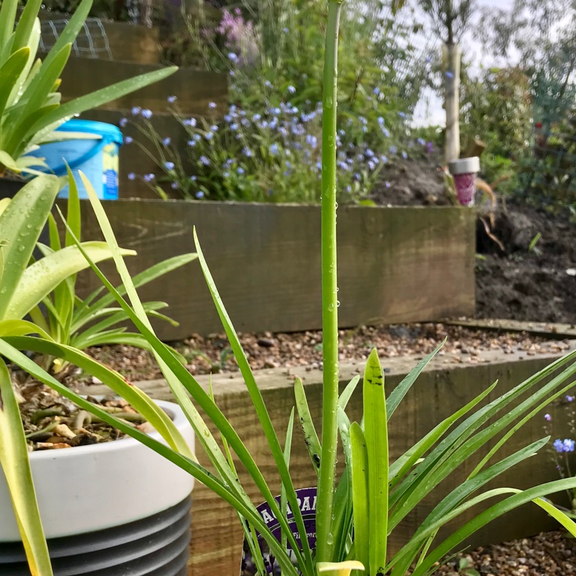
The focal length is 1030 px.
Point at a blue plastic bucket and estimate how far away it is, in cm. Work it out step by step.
Location: (87, 156)
Opposite edges: (58, 130), (117, 179)
Size in the image = √((117 - 58)² + (179 - 130)²) = 77 px
Physical size ≈ 20.0 cm
Depth = focal length · physical size / size in the image = 1030 · 20.0 / 77 = 267.5 cm
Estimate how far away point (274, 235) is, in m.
3.068
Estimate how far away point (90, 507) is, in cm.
173.8
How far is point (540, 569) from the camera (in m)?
2.478
